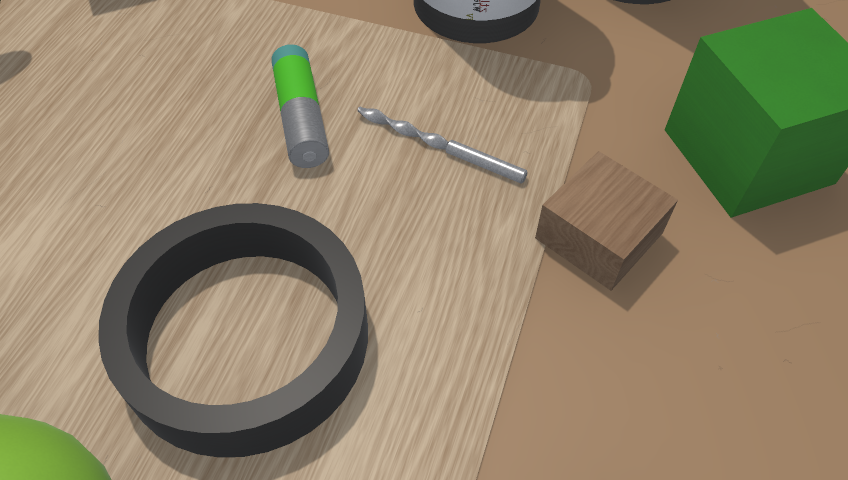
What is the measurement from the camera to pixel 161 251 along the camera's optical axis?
286 mm

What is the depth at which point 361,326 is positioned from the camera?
268 millimetres

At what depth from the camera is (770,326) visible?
0.975 feet

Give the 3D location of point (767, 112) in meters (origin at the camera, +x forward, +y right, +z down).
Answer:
(0.287, 0.132, -0.049)

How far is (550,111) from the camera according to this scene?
1.191ft

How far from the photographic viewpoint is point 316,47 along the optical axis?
38.9 cm

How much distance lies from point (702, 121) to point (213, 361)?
229 mm

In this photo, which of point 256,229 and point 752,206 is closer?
point 256,229

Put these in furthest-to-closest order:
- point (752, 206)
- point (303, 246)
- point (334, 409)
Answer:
point (752, 206) → point (303, 246) → point (334, 409)

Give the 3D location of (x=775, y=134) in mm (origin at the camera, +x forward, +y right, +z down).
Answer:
(286, 135, -40)

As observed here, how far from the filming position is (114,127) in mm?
355

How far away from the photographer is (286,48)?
36.1 cm

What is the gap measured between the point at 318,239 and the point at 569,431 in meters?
0.118

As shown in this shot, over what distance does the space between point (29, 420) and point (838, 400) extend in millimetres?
278

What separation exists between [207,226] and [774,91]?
0.229 meters

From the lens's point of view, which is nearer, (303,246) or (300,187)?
(303,246)

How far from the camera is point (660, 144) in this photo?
0.353 m
